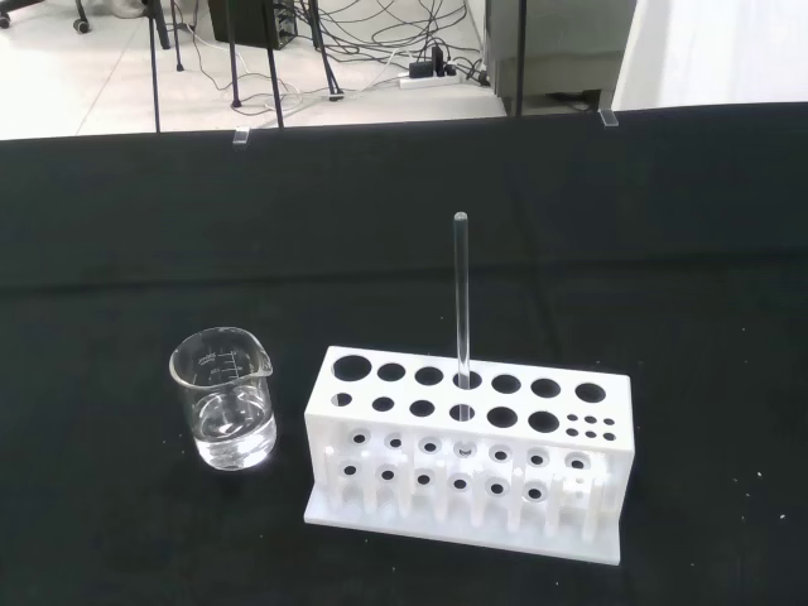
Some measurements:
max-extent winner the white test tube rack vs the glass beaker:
the white test tube rack
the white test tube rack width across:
13.1 centimetres
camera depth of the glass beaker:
62.8 centimetres
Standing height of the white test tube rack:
8.9 centimetres
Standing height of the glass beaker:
9.9 centimetres
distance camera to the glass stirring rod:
44.1 centimetres
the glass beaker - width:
6.1 centimetres
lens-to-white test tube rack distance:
53.4 centimetres
